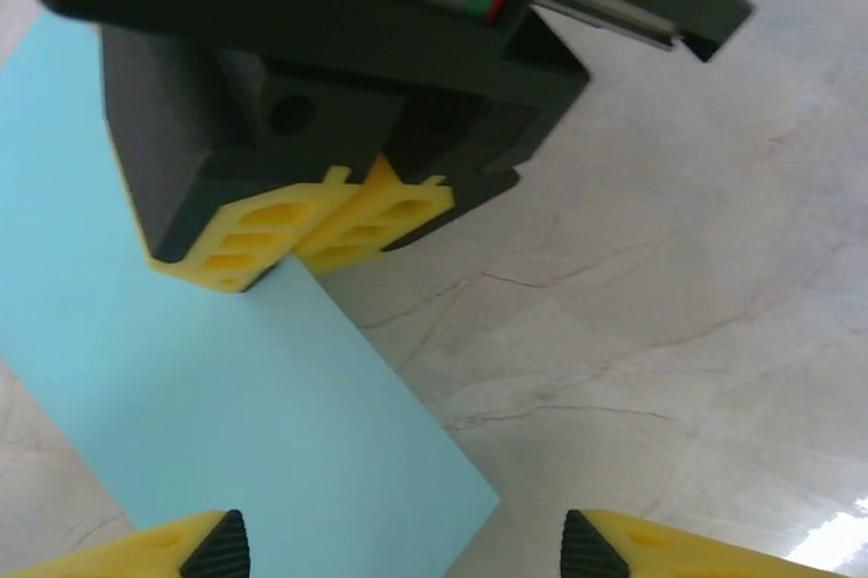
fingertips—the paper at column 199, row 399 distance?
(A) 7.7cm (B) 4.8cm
A
